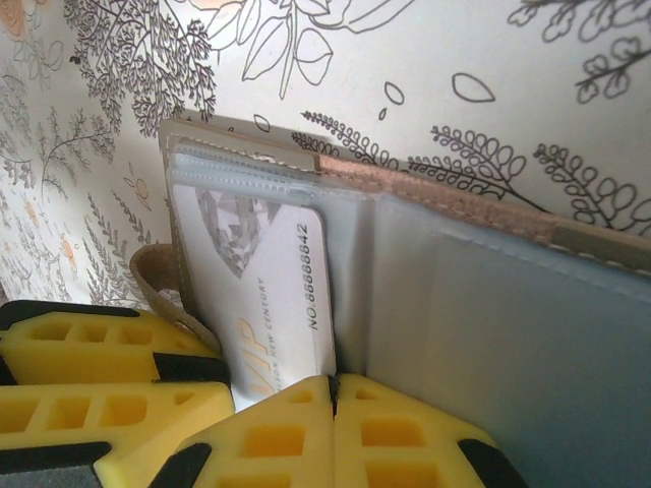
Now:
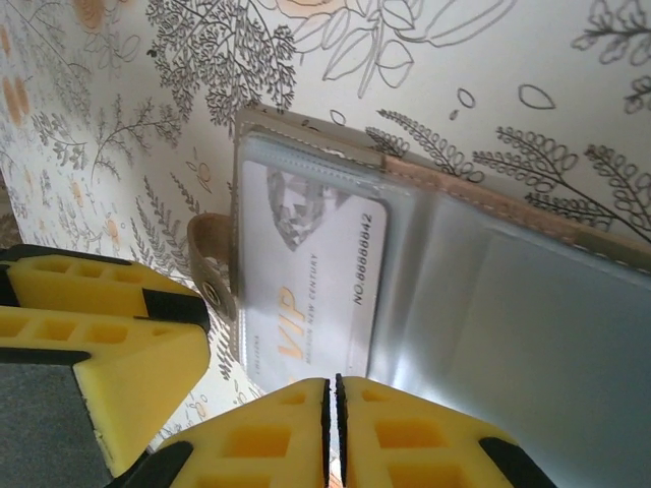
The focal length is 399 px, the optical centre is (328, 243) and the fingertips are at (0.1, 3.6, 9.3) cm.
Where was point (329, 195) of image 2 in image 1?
[259, 209]
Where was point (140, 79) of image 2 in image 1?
[70, 89]
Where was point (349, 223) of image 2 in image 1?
[286, 237]
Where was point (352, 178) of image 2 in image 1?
[282, 186]
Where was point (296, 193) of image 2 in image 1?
[228, 212]
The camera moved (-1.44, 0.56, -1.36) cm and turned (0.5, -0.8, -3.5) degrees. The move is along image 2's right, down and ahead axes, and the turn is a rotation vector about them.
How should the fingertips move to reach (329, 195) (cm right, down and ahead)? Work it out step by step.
Match in image 1: (259, 209)
Lens distortion: small
Without the rotation = (259, 209) rotated by (-0.5, 0.8, 3.5) degrees = (267, 209)
Parallax in x = 267 - 329 = -62 px
Pixels from centre = 267 - 328 = -61 px
Depth = (focal length * move right - pixels from centre * move ahead) / parallax = (399 * (-1.44) - (-61) * (-1.36)) / (-62) = (-574.56 - 82.96) / (-62) = -657.52 / (-62) = 10.6 cm
Right of the camera = (x - centre x) * depth / focal length = (329 - 328) * 10.6 / 399 = 0.0 cm
Down from the camera = (y - centre y) * depth / focal length = (195 - 243) * 10.6 / 399 = -1.3 cm
Offset = (right, down, depth) - fingertips = (0.0, -1.3, 10.6) - (0.1, 3.6, 9.3) = (-0.1, -4.9, 1.3) cm
Between the fingers? no
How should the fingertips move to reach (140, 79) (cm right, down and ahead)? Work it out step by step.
Match in image 1: (70, 89)
Lens distortion: small
Without the rotation = (70, 89) rotated by (-0.5, 0.8, 3.5) degrees = (88, 79)
Parallax in x = 88 - 140 = -52 px
Pixels from centre = 88 - 328 = -240 px
Depth = (focal length * move right - pixels from centre * move ahead) / parallax = (399 * (-1.44) - (-240) * (-1.36)) / (-52) = (-574.56 - 326.4) / (-52) = -900.96 / (-52) = 17.3 cm
Right of the camera = (x - centre x) * depth / focal length = (140 - 328) * 17.3 / 399 = -8.2 cm
Down from the camera = (y - centre y) * depth / focal length = (79 - 243) * 17.3 / 399 = -7.1 cm
Offset = (right, down, depth) - fingertips = (-8.2, -7.1, 17.3) - (0.1, 3.6, 9.3) = (-8.3, -10.7, 8.0) cm
Between the fingers? no
